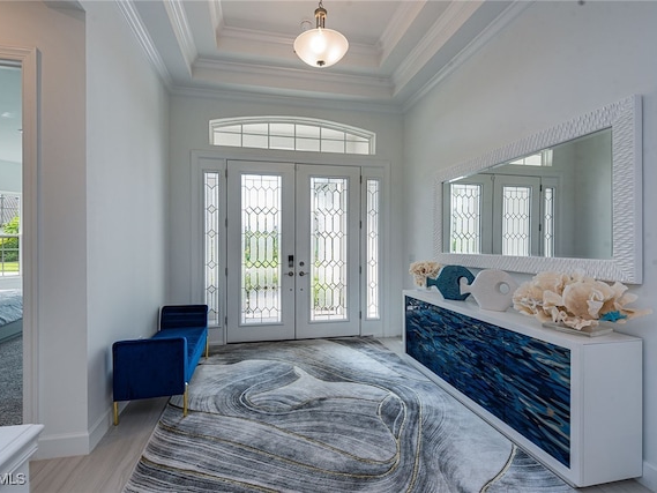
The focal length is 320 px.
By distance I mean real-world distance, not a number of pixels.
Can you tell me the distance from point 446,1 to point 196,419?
3.86 m

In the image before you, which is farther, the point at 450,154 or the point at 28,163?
the point at 450,154

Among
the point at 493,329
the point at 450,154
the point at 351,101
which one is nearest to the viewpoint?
the point at 493,329

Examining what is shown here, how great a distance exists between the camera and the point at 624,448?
1759 millimetres

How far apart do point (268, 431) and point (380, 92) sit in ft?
12.6

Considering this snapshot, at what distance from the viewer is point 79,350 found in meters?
1.87

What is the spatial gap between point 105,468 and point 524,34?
4.09 metres

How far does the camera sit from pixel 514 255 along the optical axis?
103 inches

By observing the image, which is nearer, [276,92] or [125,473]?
[125,473]

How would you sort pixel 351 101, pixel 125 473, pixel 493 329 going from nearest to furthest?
pixel 125 473, pixel 493 329, pixel 351 101

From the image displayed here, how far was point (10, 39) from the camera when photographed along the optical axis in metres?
1.76

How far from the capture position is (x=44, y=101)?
1818 millimetres

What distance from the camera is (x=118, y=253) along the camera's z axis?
7.66 ft

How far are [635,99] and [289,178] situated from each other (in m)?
3.14

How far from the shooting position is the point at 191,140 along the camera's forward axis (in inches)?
150

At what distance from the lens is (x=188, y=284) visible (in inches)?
150

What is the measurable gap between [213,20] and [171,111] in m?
1.25

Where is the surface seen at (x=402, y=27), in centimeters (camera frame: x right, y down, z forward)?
(72, -214, 316)

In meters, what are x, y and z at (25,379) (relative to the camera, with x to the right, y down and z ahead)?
(-1.77, 0.78, 1.80)

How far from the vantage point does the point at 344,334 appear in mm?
4298

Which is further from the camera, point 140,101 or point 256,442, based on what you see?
point 140,101

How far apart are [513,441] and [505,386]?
0.34m

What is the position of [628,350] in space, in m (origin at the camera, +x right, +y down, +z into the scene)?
(1.59, 0.55, 1.77)
